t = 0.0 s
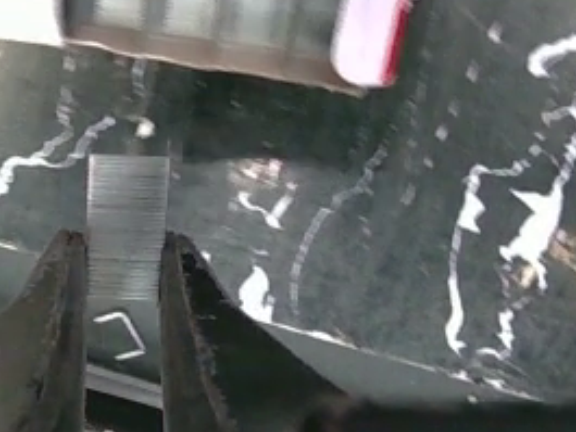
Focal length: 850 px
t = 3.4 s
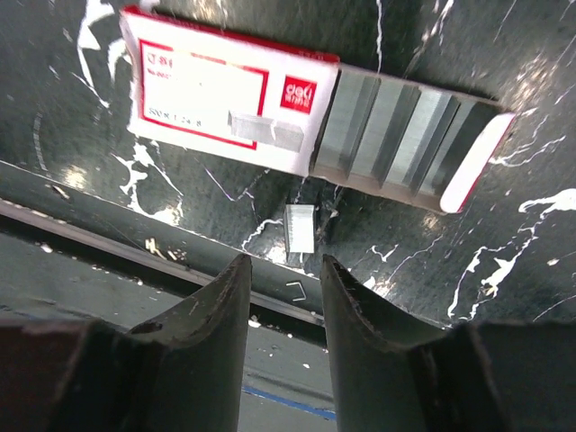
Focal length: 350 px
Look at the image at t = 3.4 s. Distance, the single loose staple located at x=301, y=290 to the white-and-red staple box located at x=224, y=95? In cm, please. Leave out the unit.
11.6
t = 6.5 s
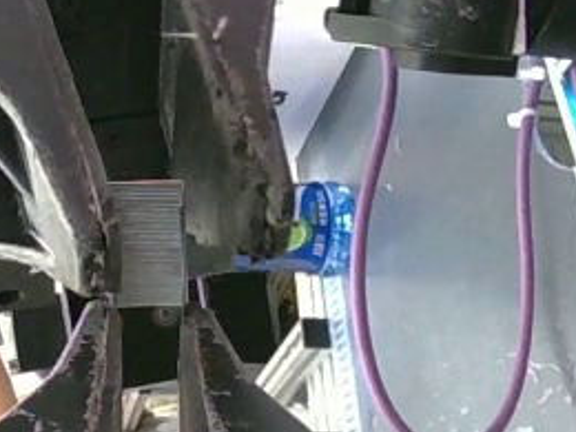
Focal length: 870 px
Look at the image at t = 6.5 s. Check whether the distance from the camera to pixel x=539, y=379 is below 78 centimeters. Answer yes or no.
Yes
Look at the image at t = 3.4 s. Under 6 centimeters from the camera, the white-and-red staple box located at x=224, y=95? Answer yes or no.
No
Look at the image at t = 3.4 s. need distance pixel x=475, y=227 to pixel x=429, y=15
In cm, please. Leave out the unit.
8.1
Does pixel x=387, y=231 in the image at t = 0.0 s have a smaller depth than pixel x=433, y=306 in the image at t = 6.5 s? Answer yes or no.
Yes
